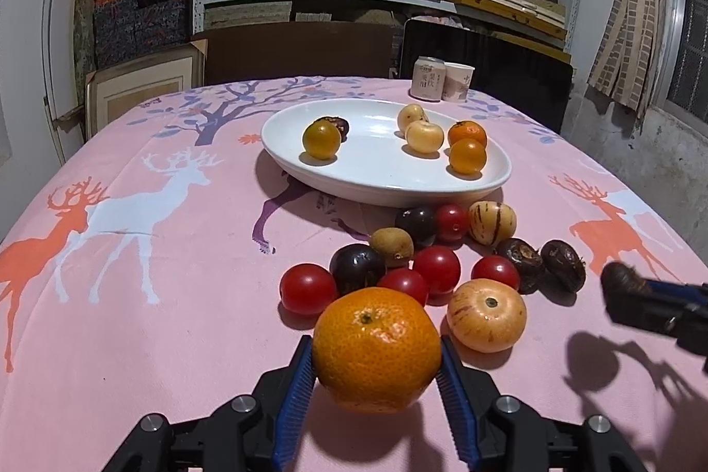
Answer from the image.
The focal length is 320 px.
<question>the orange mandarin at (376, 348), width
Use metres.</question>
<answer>Best guess: 0.044 m.</answer>
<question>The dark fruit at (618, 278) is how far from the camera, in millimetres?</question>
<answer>Estimated at 134 mm.</answer>
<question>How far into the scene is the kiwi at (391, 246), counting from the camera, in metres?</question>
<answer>Close to 0.194 m.</answer>
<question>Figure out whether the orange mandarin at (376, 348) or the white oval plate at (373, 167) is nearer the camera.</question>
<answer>Looks like the orange mandarin.</answer>
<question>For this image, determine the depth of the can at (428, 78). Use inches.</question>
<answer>Roughly 21.4 in.</answer>
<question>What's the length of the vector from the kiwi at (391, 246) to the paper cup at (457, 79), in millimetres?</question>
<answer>550 mm</answer>
